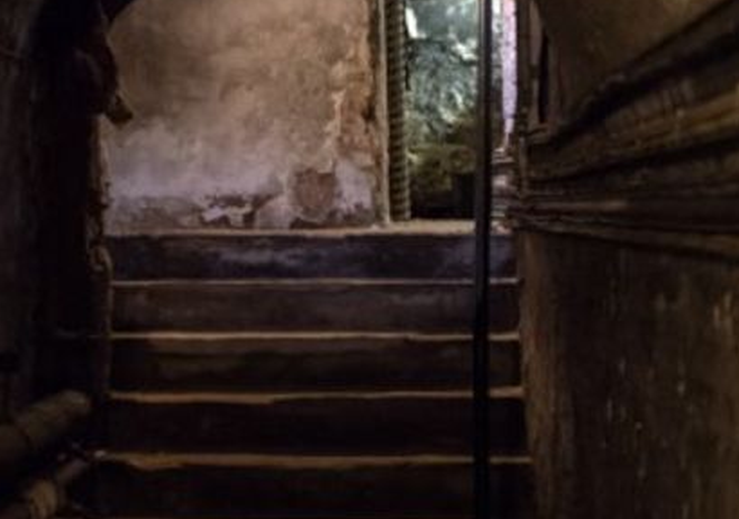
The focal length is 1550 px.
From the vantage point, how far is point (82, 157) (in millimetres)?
6266

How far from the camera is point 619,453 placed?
4.02 m

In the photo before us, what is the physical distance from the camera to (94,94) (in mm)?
6237

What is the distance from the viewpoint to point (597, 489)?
4453 millimetres

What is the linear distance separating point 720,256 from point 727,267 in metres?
0.02

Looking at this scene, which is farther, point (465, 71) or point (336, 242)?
point (465, 71)

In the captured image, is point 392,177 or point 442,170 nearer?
point 392,177

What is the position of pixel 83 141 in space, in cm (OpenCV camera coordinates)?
(-114, -47, 630)

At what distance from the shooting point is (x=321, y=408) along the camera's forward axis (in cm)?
665

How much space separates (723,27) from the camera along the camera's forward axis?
237cm

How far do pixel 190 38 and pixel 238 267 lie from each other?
273cm

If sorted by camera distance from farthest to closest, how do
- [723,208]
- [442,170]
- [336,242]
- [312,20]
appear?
[442,170] → [312,20] → [336,242] → [723,208]

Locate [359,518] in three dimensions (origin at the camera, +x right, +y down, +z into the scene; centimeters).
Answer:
(-4, 107, 635)

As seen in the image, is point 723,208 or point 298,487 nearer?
point 723,208

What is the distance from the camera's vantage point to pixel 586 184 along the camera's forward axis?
4.34m

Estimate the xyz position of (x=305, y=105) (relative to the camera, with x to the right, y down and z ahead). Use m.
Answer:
(-0.40, -0.97, 9.85)

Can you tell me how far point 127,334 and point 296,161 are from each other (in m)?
2.99

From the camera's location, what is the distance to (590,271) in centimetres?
443

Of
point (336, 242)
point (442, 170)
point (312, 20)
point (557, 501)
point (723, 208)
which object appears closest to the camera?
point (723, 208)

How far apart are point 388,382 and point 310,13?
364cm

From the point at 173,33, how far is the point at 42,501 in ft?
16.3

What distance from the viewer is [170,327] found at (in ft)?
23.9

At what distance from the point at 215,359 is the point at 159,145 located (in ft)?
10.4
